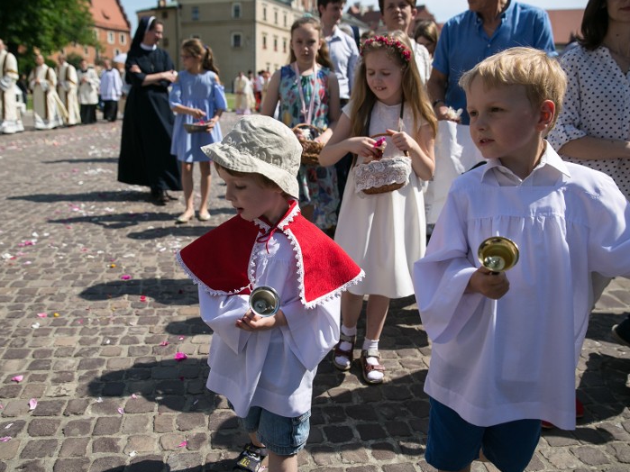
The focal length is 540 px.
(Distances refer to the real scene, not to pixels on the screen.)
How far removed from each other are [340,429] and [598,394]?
1.70 m

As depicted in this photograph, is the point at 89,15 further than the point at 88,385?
Yes

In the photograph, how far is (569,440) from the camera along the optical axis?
2971mm

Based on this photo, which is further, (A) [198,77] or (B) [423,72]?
(A) [198,77]

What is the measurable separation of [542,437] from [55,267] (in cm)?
459

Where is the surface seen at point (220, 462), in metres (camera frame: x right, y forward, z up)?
(-0.47, 2.67, -1.14)

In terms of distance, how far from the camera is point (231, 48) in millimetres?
73713

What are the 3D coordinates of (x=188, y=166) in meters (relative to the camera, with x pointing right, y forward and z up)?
(-1.69, 7.17, 0.94)

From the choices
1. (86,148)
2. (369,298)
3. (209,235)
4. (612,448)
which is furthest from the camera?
(86,148)

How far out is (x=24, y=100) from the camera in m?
22.5

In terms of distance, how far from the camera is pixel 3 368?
11.3ft

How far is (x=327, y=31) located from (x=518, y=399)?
15.6ft

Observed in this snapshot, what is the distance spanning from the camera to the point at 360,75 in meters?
3.46

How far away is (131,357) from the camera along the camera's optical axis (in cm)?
368

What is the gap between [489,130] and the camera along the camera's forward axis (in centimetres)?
188

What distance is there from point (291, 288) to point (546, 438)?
5.99 ft

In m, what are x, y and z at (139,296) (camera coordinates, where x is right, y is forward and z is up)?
(-1.57, 4.73, -0.54)

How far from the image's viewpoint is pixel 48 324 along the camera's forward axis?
4.10 m

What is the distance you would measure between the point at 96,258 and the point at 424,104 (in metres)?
3.95

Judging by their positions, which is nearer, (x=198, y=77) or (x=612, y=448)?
(x=612, y=448)

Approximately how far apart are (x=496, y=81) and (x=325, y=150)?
5.42 feet

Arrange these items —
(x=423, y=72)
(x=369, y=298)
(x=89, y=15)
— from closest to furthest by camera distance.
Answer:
(x=369, y=298) → (x=423, y=72) → (x=89, y=15)

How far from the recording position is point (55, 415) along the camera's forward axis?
2.97 m
